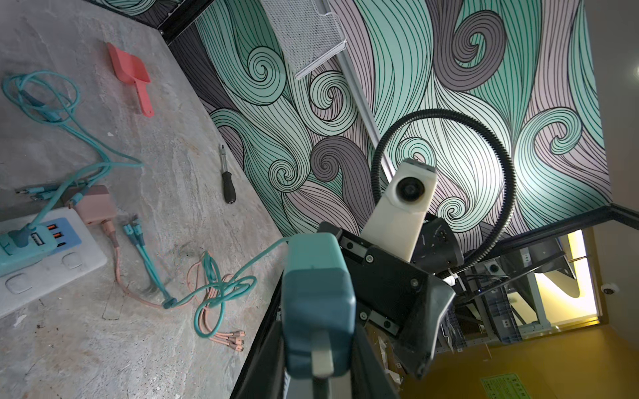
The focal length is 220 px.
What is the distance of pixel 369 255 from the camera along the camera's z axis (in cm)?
20.0

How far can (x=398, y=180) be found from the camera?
18.6 cm

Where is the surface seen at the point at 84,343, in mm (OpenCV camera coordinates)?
(-267, 149, 258)

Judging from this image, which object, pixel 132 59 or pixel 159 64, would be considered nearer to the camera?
pixel 132 59

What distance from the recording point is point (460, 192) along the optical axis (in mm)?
717

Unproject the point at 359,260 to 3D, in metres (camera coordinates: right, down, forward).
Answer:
(0.041, 0.048, 0.207)

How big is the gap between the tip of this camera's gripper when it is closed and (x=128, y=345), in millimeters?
336

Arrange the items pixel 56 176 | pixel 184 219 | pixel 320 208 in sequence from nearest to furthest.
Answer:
pixel 56 176 < pixel 184 219 < pixel 320 208

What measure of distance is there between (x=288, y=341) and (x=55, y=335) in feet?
1.070

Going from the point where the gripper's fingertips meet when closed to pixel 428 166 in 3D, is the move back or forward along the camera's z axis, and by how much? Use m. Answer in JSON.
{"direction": "forward", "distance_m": 0.090}

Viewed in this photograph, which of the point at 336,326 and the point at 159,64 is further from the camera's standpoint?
the point at 159,64

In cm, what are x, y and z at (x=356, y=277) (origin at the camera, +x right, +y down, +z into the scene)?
(3.8, 6.2, 20.5)

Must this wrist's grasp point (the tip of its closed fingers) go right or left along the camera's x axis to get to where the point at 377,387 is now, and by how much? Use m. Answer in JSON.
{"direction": "right", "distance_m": 0.018}

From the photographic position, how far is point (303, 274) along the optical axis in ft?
0.280

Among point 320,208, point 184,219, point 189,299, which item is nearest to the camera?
point 189,299

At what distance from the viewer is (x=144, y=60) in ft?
1.686

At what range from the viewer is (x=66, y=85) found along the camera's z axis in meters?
0.348

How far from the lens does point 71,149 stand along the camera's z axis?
32.1cm

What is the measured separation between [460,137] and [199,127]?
2.425 ft

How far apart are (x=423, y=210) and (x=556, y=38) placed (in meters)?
0.722

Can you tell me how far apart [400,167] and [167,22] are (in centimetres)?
80.0

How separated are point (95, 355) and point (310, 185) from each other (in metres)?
0.617

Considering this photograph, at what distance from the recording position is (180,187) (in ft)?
1.530

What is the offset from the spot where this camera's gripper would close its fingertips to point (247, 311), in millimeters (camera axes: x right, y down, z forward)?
(-149, 170, 403)

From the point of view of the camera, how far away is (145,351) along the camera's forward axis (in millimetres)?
307

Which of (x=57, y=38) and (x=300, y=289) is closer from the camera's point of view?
(x=300, y=289)

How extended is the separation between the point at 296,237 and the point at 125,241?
35.8 centimetres
